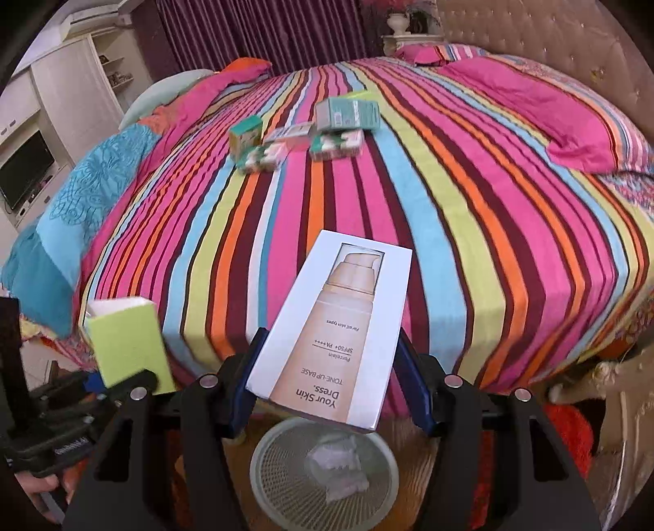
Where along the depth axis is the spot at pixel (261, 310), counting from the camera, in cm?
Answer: 21 centimetres
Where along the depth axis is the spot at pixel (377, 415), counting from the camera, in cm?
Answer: 7 centimetres
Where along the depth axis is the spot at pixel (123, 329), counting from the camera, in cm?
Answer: 12 centimetres
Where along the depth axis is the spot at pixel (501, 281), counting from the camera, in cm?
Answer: 17 centimetres
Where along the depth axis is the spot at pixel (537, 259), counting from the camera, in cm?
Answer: 17 centimetres
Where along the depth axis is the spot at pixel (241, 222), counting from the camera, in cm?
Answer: 28 centimetres
